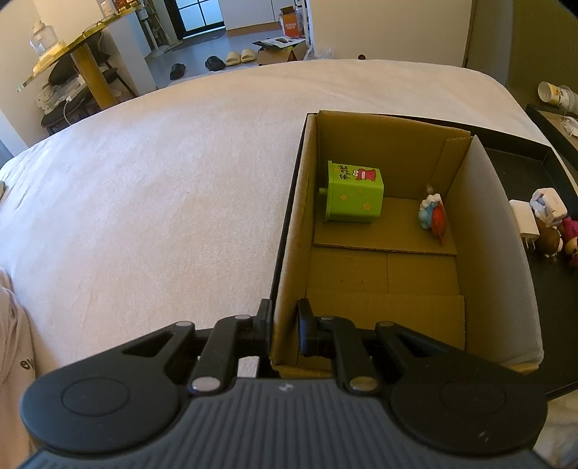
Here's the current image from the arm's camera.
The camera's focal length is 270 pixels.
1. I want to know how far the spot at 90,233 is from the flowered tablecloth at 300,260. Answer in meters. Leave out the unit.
Flowered tablecloth not found.
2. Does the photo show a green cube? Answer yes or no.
Yes.
